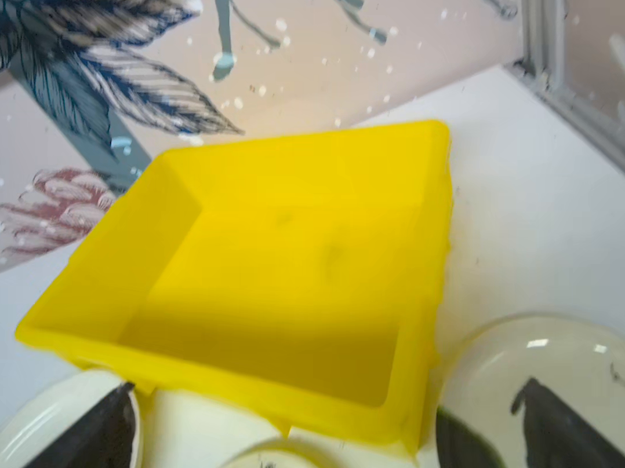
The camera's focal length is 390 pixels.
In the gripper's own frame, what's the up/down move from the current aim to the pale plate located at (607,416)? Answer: Down 14.3 centimetres
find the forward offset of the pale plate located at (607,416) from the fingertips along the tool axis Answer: Around 9.2 centimetres
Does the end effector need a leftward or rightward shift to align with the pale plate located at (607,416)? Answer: Right
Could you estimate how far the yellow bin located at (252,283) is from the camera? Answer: Around 41.4 centimetres
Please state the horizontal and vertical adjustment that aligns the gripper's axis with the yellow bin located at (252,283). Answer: Left 7.8 centimetres, down 18.9 centimetres
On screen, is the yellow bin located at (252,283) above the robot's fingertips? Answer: Yes
